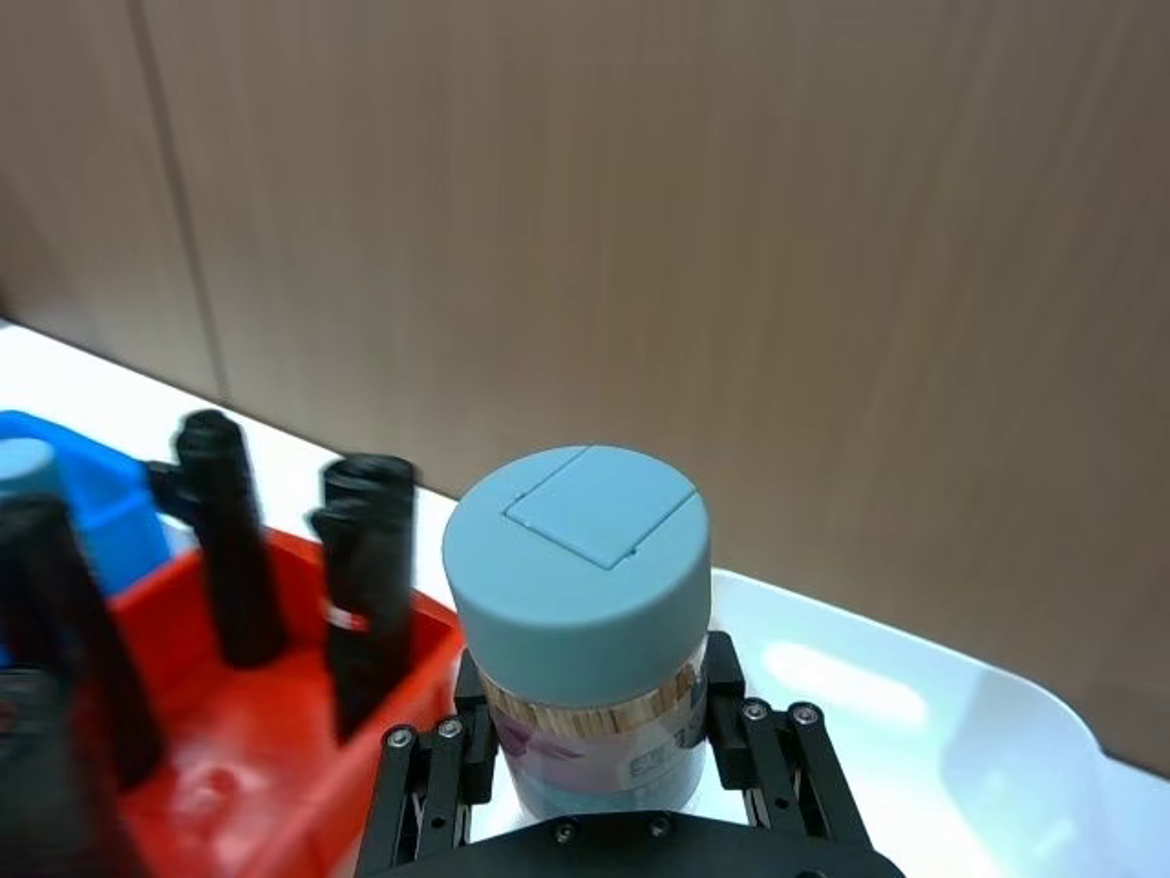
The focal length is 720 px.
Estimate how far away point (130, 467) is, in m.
0.48
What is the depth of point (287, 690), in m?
0.42
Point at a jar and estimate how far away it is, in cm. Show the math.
Pixel: (578, 549)
Opposite edges: (467, 638), (708, 622)
Size in the image = √((708 − 467)² + (638 − 622)²) = 242 px
Real size ≈ 4.1 cm
Depth = focal length × real size / size in the image = 720 × 4.1 / 242 = 12.2 cm
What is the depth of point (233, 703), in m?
0.41
